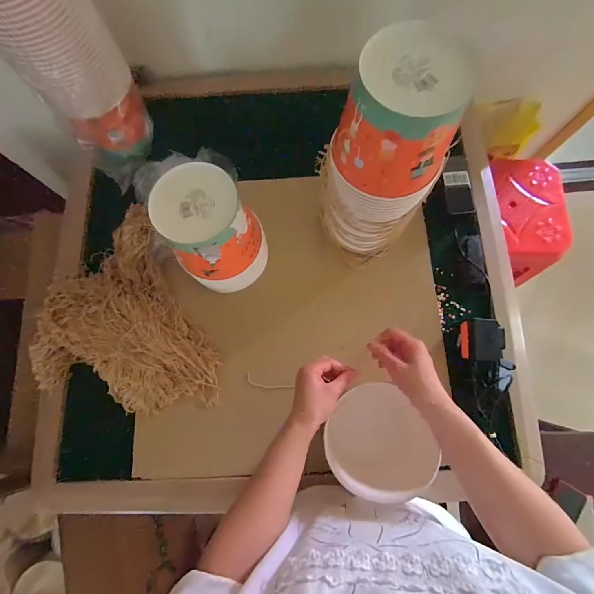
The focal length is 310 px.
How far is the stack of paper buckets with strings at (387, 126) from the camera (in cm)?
48.8
